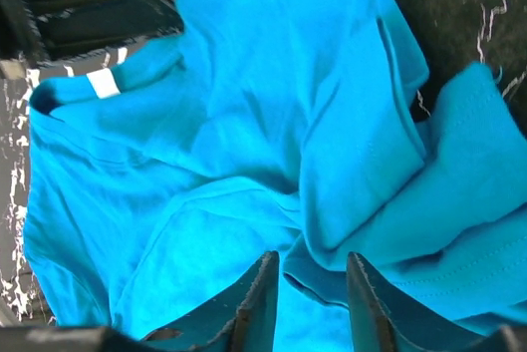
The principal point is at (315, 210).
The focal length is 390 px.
Please provide the x, y, z coordinates, in metres, of the small white tag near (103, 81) in a frame centered at the closed fingertips of the gripper and aligned with the camera (x right, y down, z forward).

(-0.154, -0.114, 0.134)

